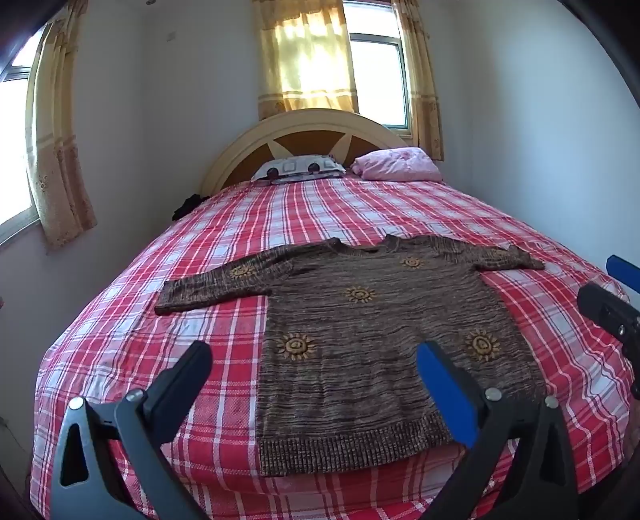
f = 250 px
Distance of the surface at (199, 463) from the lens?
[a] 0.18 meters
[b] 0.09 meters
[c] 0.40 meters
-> a
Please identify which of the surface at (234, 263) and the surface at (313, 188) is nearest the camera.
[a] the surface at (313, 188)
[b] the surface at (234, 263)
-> b
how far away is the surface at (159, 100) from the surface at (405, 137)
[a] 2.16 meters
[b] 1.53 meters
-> a
